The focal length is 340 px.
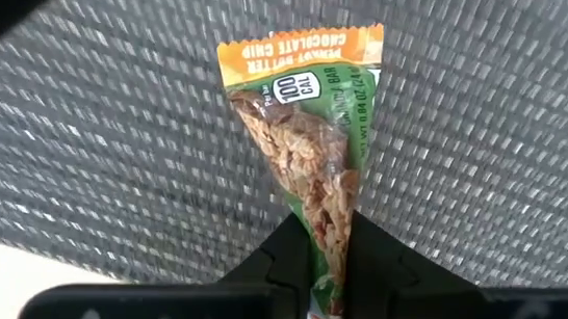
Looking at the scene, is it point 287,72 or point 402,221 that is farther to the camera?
point 402,221

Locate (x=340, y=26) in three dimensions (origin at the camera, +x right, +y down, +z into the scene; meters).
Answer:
(0.022, -0.050, 0.127)

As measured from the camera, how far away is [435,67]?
129mm

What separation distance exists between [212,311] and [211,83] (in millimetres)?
108

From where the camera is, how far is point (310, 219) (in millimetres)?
83

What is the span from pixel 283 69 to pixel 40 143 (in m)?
0.108

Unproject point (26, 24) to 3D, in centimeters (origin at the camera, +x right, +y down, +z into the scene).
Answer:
(-9.6, -5.0, 12.7)

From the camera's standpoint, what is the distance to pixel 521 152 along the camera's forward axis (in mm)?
134

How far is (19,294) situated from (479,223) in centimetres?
19.7

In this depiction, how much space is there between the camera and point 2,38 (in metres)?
0.128

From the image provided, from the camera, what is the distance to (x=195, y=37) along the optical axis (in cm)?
12.8

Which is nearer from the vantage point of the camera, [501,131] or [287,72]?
[287,72]

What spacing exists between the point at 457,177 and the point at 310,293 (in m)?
0.088

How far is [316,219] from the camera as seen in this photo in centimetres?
8.2

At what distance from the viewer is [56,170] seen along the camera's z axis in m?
0.136

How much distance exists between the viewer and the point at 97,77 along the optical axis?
0.130 m

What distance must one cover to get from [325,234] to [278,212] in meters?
0.057

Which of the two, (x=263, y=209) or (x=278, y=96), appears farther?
(x=263, y=209)

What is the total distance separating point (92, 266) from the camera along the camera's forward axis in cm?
14.2

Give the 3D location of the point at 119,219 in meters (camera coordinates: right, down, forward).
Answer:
(-0.067, 0.025, 0.139)

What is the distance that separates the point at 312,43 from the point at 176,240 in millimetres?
98
